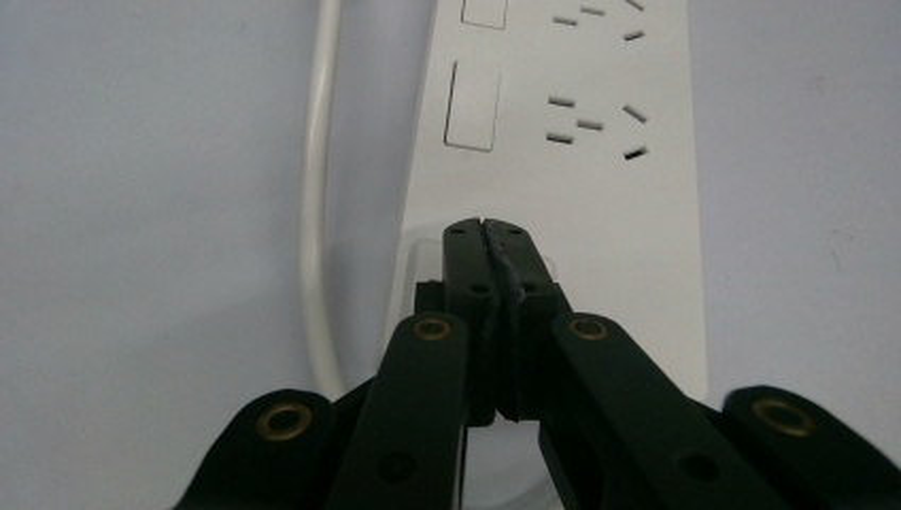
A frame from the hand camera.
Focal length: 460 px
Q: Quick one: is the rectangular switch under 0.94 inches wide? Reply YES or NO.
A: YES
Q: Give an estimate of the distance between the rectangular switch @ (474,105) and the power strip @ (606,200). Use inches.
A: 1.9 inches
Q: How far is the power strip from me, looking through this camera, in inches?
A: 5.1 inches
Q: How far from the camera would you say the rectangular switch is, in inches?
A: 5.3 inches
